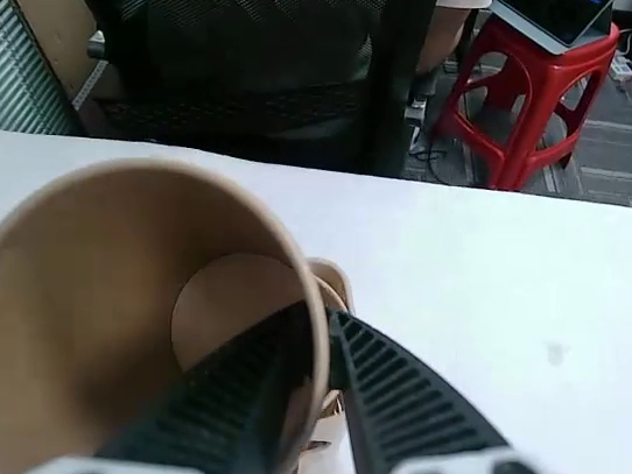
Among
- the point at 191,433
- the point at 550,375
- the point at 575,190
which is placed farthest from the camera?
the point at 575,190

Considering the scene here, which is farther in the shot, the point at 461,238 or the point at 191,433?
the point at 461,238

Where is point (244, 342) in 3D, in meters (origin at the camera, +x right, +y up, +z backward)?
(-0.015, -0.023, -0.115)

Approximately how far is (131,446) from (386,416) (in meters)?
0.042

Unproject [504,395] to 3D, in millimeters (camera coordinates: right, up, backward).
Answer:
(138, -116, -390)

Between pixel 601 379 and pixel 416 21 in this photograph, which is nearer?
pixel 601 379

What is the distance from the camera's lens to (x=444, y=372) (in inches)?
15.64

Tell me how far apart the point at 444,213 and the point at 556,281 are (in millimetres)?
110

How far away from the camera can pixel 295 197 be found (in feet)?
1.589

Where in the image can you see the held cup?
[92, 301]

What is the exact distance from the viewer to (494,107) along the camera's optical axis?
1588 mm

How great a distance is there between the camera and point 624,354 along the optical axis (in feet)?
1.347

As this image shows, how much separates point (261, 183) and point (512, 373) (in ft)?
0.875

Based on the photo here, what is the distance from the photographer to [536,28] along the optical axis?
3.780 feet

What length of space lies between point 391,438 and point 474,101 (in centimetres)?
164.9

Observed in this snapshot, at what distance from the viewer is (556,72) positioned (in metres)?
1.142

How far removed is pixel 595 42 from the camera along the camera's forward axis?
1173 millimetres

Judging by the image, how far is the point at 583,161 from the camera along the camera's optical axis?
155.7cm
